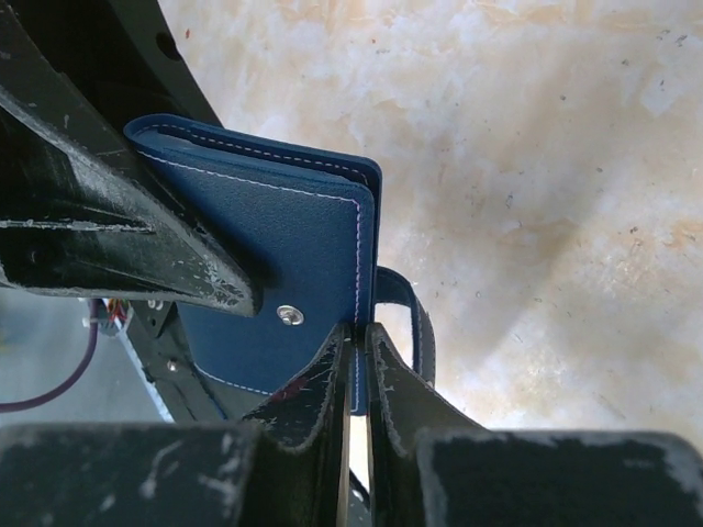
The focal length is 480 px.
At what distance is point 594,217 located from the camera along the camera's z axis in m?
0.194

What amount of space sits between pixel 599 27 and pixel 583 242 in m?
0.089

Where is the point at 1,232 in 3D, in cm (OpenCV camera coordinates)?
(-10.2, -0.9, 14.2)

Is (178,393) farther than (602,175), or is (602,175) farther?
(178,393)

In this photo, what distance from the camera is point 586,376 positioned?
0.196 m

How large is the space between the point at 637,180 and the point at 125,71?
0.613 ft

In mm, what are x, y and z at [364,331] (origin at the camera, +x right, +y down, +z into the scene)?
(4, 19, 137)

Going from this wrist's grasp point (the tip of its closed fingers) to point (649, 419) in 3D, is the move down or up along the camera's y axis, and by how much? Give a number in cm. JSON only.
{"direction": "down", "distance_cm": 4.0}

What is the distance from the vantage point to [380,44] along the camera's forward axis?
0.263 metres

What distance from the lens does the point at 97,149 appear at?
12.4 centimetres

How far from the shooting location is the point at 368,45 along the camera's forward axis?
0.269 meters

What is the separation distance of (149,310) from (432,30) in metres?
0.307

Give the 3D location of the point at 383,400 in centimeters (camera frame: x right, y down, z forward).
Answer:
(0.6, 2.5, 8.6)

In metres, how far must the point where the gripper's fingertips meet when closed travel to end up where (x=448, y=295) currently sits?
0.100

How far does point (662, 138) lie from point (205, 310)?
0.181 metres

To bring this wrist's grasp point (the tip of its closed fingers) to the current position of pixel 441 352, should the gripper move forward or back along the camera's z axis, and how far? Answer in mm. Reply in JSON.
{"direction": "forward", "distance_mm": 92}

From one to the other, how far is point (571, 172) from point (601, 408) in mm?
100

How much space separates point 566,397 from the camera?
0.201 metres

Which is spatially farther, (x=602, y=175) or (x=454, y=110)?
(x=454, y=110)

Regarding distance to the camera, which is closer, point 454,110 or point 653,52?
point 653,52

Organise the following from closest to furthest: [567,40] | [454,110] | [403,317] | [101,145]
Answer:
[101,145] < [567,40] < [454,110] < [403,317]

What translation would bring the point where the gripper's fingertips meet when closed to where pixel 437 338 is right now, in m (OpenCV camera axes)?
(0.042, 0.017, 0.093)

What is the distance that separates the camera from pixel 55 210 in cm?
14.1

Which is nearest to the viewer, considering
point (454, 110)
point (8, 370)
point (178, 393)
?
point (454, 110)

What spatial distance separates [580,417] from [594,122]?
12.5cm

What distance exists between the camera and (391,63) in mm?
258

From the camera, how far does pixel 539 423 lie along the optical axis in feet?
0.685
